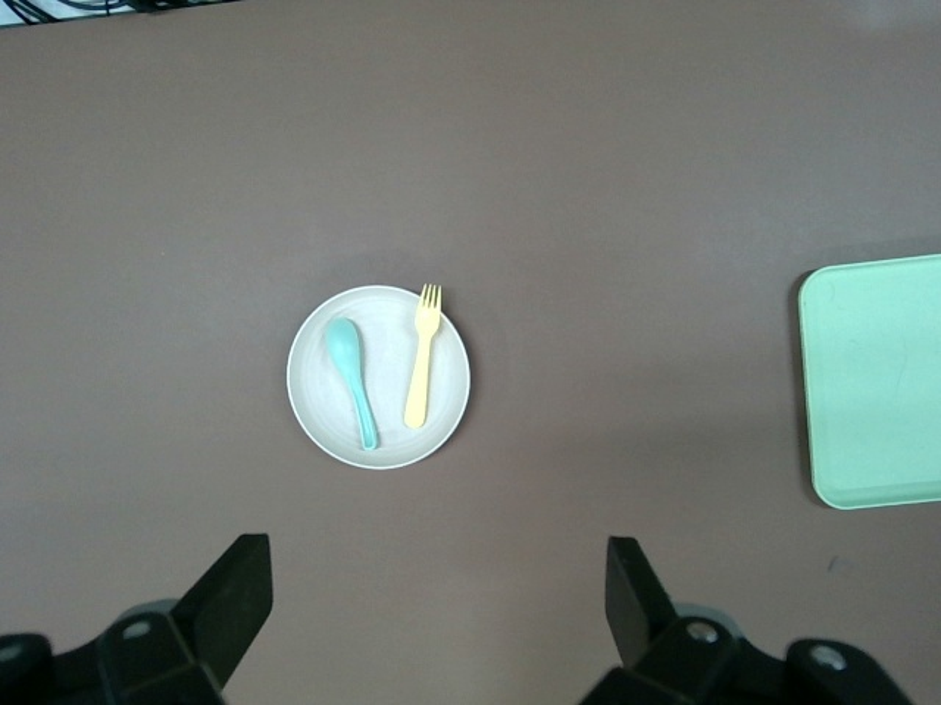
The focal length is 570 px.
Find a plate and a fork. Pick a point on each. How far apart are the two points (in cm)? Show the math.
Plate: pixel (381, 376), depth ≈ 63.2 cm
Fork: pixel (422, 356), depth ≈ 61.3 cm
Offset in the image plane ≈ 5.3 cm
Depth offset = 63.2 − 61.3 = 1.9 cm
Straight-line distance = √(offset in the image plane² + depth offset²) = √(5.3² + 1.9²) = 5.6 cm
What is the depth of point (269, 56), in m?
0.62
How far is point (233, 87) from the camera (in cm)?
62.3
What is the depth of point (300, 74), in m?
0.62
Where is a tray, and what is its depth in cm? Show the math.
Location: (877, 382)
Edge pixels: (869, 262), (869, 507)
Size in pixels = 507 − 262 = 245 px
Actual size ≈ 26.7 cm
Depth = focal length × actual size / size in pixels = 570 × 26.7 / 245 = 62.1 cm
